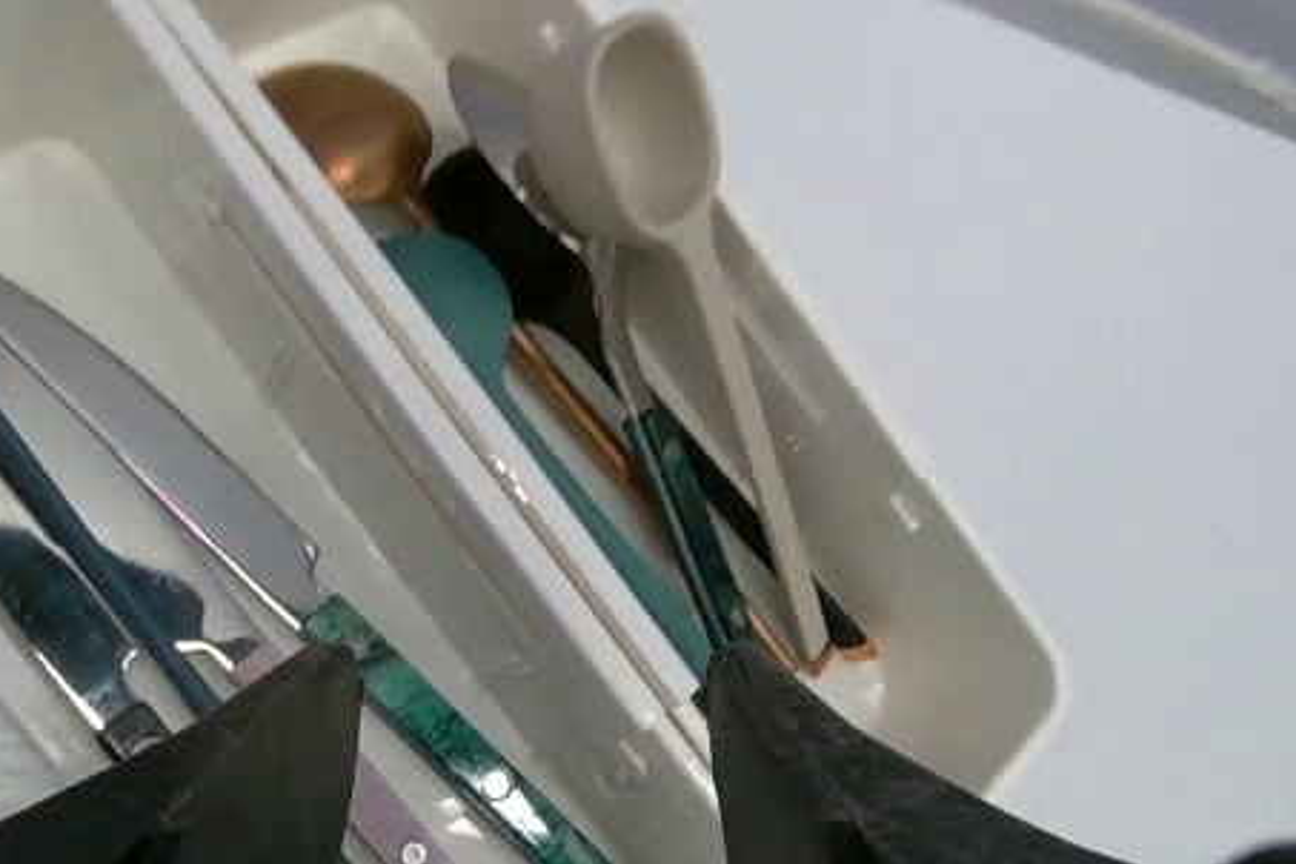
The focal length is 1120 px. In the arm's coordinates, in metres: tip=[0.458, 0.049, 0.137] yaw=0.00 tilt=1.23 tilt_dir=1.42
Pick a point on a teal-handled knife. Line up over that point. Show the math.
Teal-handled knife: at (493, 768)
Where the gripper would land: (347, 761)
Error right in the image ≈ 0.034 m
Error up in the image ≈ -0.001 m
Image right, in the arm's axes = (cos(yaw), sin(yaw)) = (cos(0.00), sin(0.00)) = (1.000, 0.000)
Image up, in the arm's axes = (-sin(yaw), cos(yaw)) = (0.000, 1.000)
Move = error right × image right + error up × image up = 0.034 × (1.000, 0.000) + (-0.001) × (0.000, 1.000) = (0.034, -0.001) m
New position = tip + move = (0.458, 0.049) + (0.034, -0.001) = (0.492, 0.048) m
Length of the move = √(0.034² + (-0.001)²) = 0.034 m
Lined up already (within 0.02 m)? 0.034 ≥ 0.02, so no
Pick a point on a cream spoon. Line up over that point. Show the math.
Cream spoon: at (627, 101)
Where the gripper would land: (347, 761)
Error right in the image ≈ 0.037 m
Error up in the image ≈ 0.134 m
Image right, in the arm's axes = (cos(yaw), sin(yaw)) = (cos(0.00), sin(0.00)) = (1.000, 0.000)
Image up, in the arm's axes = (-sin(yaw), cos(yaw)) = (0.000, 1.000)
Move = error right × image right + error up × image up = 0.037 × (1.000, 0.000) + 0.134 × (0.000, 1.000) = (0.037, 0.134) m
New position = tip + move = (0.458, 0.049) + (0.037, 0.134) = (0.495, 0.183) m
Length of the move = √(0.037² + 0.134²) = 0.139 m
Lined up already (within 0.02 m)? 0.139 ≥ 0.02, so no
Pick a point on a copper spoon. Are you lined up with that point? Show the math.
Copper spoon: at (341, 127)
Where the gripper would land: (347, 761)
Error right in the image ≈ -0.015 m
Error up in the image ≈ 0.151 m
Image right, in the arm's axes = (cos(yaw), sin(yaw)) = (cos(0.00), sin(0.00)) = (1.000, 0.000)
Image up, in the arm's axes = (-sin(yaw), cos(yaw)) = (0.000, 1.000)
Move = error right × image right + error up × image up = -0.015 × (1.000, 0.000) + 0.151 × (0.000, 1.000) = (-0.015, 0.151) m
New position = tip + move = (0.458, 0.049) + (-0.015, 0.151) = (0.443, 0.200) m
Length of the move = √((-0.015)² + 0.151²) = 0.152 m
Lined up (within 0.02 m)? 0.152 ≥ 0.02, so no
